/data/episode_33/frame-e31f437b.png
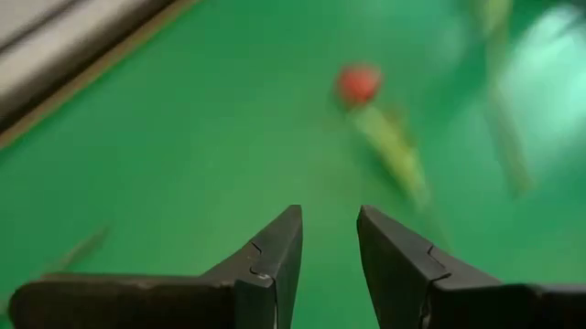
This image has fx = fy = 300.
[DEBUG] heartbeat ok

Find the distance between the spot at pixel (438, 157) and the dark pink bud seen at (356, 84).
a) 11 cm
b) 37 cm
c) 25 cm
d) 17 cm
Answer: a
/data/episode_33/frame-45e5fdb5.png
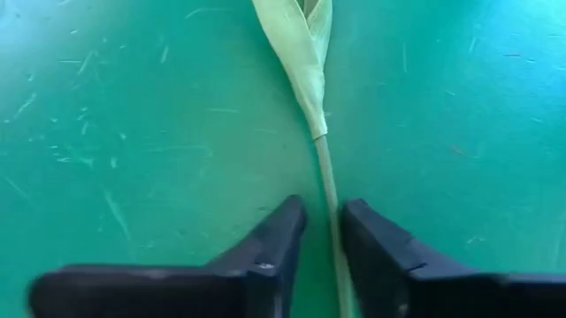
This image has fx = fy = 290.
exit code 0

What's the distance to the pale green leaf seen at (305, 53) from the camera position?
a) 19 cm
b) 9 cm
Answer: b
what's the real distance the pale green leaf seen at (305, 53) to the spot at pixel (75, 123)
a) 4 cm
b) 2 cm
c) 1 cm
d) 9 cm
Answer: d
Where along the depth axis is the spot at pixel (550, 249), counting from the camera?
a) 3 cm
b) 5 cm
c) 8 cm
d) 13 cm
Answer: c
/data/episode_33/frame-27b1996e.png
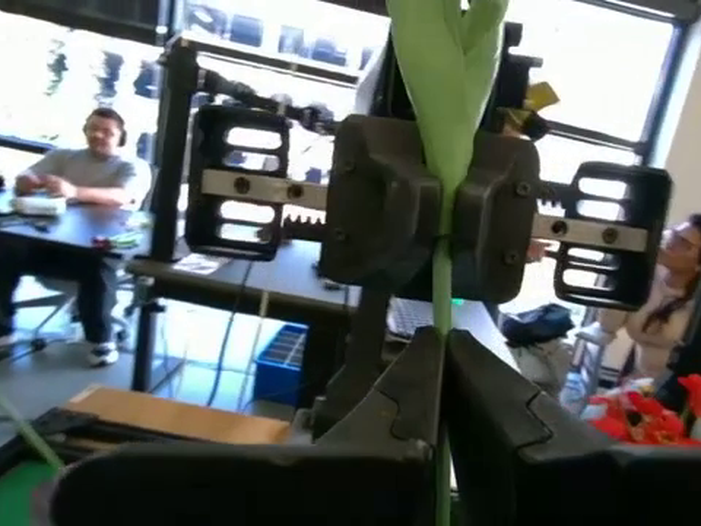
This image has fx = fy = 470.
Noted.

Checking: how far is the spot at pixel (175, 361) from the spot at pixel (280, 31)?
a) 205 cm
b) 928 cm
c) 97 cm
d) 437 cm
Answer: a
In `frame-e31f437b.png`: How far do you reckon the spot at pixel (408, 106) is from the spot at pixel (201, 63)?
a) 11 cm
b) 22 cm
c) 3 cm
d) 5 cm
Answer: b
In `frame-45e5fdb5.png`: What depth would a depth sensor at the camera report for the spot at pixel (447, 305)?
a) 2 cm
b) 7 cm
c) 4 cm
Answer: c
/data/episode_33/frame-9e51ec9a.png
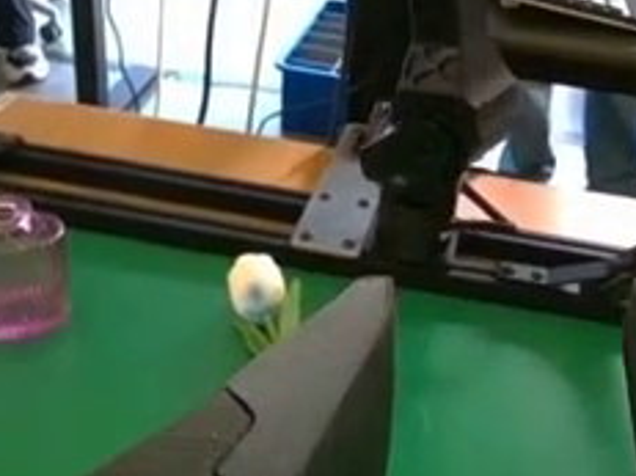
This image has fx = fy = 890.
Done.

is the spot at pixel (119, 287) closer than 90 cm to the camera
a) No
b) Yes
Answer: b
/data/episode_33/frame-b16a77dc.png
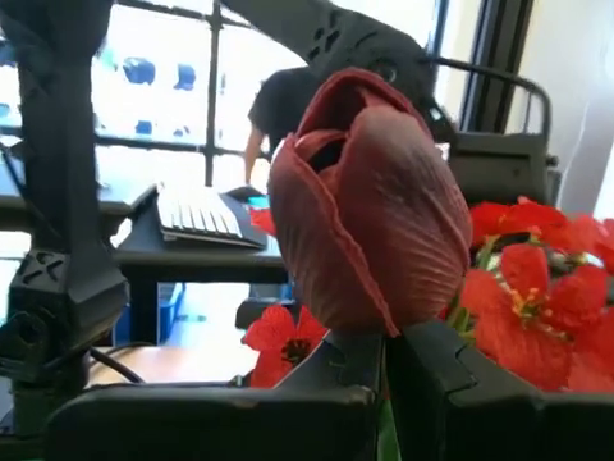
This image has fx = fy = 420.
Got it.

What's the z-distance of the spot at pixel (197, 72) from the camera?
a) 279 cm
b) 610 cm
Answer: a
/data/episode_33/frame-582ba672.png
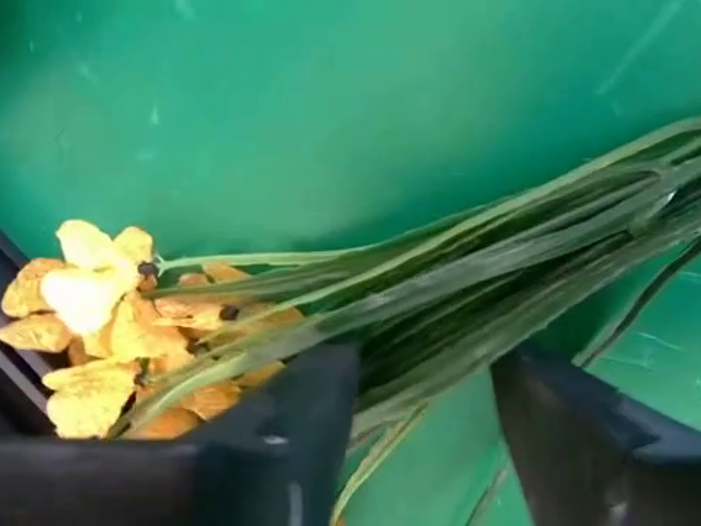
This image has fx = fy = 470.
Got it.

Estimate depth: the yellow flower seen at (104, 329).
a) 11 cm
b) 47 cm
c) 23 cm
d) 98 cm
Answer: a
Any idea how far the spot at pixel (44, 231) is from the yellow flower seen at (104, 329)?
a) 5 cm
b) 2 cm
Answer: a
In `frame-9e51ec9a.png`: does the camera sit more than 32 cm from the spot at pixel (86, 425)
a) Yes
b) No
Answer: a
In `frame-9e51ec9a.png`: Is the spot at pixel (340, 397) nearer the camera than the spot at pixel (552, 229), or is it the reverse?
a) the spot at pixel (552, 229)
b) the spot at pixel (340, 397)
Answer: b
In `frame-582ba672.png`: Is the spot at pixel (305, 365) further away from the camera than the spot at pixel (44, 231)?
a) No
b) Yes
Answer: a
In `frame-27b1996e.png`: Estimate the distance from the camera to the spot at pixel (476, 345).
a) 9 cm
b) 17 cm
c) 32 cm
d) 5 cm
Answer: a
